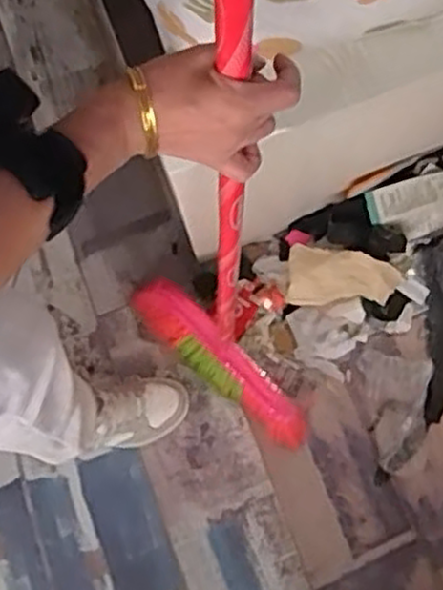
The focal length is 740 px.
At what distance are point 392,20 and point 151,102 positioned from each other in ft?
1.10

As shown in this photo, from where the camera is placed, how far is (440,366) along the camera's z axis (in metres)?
1.19

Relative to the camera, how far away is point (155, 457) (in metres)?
1.18

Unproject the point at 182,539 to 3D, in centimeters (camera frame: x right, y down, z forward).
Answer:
(-5.1, 33.6, 116.5)

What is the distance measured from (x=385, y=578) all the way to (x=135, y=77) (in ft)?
3.10

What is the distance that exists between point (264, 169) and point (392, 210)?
208mm

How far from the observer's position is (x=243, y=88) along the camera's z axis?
424 millimetres

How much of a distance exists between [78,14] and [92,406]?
27.76 inches

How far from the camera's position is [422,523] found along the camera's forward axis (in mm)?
1168

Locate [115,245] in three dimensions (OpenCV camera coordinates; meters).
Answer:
(-0.173, -0.088, 1.235)

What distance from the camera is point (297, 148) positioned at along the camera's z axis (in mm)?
1085

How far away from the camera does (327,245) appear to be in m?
1.17

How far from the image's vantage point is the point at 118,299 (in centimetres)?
121.7

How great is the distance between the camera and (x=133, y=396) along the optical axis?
44.72 inches

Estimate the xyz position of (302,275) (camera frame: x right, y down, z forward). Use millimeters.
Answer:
(126, -35, 1160)

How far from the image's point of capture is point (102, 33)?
1.28 metres

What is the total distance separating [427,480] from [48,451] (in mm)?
558

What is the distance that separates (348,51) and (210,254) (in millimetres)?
501
